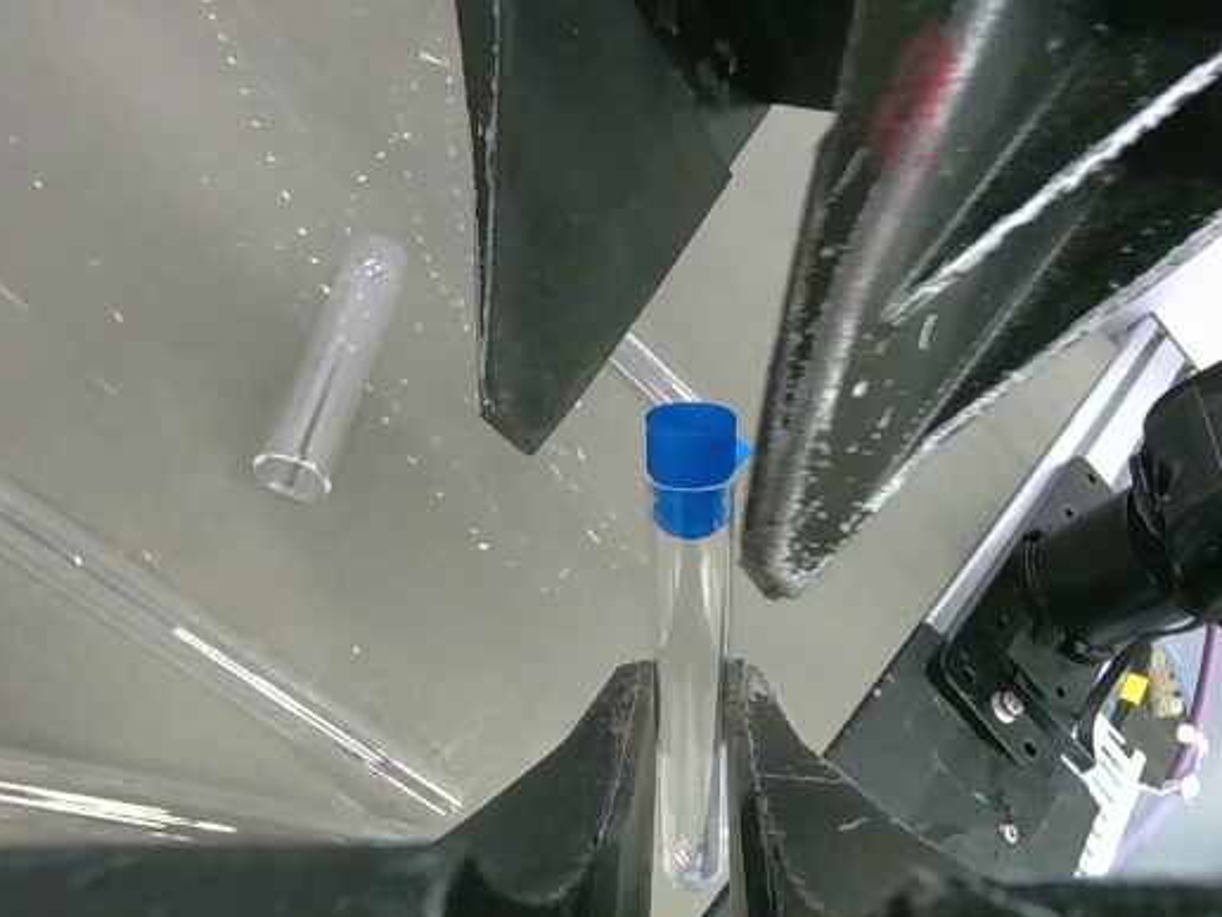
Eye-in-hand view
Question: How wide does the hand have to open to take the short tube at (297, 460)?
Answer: 2 centimetres

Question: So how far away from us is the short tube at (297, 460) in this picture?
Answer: 28 centimetres

